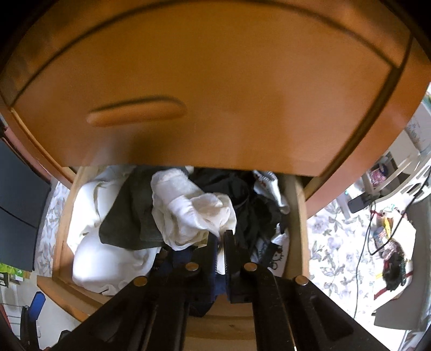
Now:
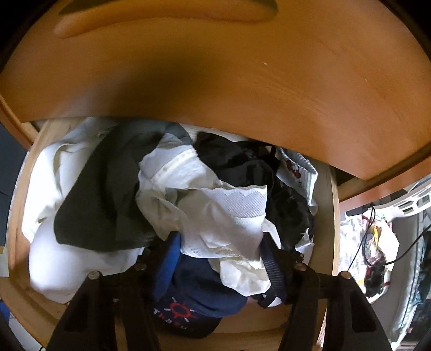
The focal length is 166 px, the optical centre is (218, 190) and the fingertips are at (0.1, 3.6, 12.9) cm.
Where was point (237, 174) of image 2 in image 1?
[217, 188]
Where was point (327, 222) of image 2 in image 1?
[296, 217]
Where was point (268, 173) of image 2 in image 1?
[244, 186]
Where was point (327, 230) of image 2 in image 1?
[295, 224]
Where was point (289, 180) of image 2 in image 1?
[261, 189]
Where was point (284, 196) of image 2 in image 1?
[259, 202]
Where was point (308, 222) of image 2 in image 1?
[278, 219]
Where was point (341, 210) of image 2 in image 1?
[311, 206]
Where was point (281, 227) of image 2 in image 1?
[258, 225]
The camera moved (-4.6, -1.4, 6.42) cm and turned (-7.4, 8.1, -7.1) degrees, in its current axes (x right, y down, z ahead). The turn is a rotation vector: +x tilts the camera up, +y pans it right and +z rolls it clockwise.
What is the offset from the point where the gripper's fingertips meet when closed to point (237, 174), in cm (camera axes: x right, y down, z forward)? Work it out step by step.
In image 1: (217, 188)
Lens distortion: small
With the camera's turn undone = (217, 188) rotated by (7.4, -8.1, 7.1) degrees = (195, 165)
Disparity in x = 195 − 237 = -42 px
Pixels from centre = 195 − 218 = -23 px
Depth = (focal length × move right − pixels from centre × move ahead) ÷ disparity = (166 × (-4.6) − (-23) × 6.42) ÷ (-42) = (-763.6 − (-147.66)) ÷ (-42) = -615.94 ÷ (-42) = 14.7 cm
Right of the camera = (x − centre x) × depth ÷ focal length = (237 − 218) × 14.7 ÷ 166 = 1.7 cm
Down from the camera = (y − centre y) × depth ÷ focal length = (174 − 190) × 14.7 ÷ 166 = -1.4 cm
Offset = (right, down, depth) − fingertips = (1.7, -1.4, 14.7) − (0.1, 3.6, 12.9) = (1.6, -5.0, 1.8) cm
Would the fingertips close on that exact spot? no
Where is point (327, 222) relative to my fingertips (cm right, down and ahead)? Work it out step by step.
In image 1: (296, 217)
Lens distortion: too large to triangulate
Depth ≈ 14.1 cm
Right of the camera ≈ 11.2 cm
Down from the camera ≈ 3.3 cm
Offset = (right, down, depth) − fingertips = (11.2, 3.3, 14.1) − (0.1, 3.6, 12.9) = (11.1, -0.3, 1.2) cm
Would the fingertips close on that exact spot? no
